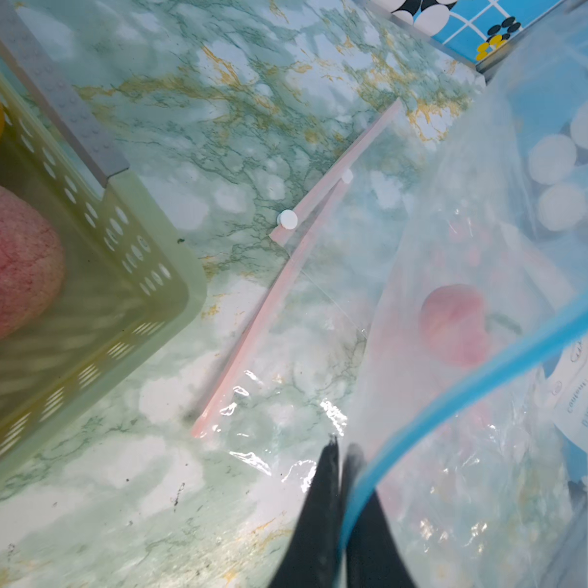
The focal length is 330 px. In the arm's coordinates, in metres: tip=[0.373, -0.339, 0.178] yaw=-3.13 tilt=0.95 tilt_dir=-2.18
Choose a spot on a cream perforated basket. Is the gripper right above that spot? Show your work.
Cream perforated basket: at (37, 376)
Going straight down, the gripper lands at: (180, 411)
Gap right in the picture ~ -0.074 m
Gap up in the picture ~ 0.022 m
Picture right, in the arm's axes = (cos(yaw), sin(yaw)) = (cos(-3.13), sin(-3.13)) = (-1.000, -0.012)
Picture up, in the arm's axes = (-sin(yaw), cos(yaw)) = (0.012, -1.000)
Move = gap right * picture right + gap up * picture up = -0.074 * (-1.000, -0.012) + 0.022 * (0.012, -1.000) = (0.074, -0.021) m
Goal = tip + move = (0.373, -0.339) + (0.074, -0.021) = (0.447, -0.360) m
Distance to move = sqrt(0.074**2 + (-0.021)**2) = 0.077 m
Lined up (within 0.02 m)? 0.077 >= 0.02, so no
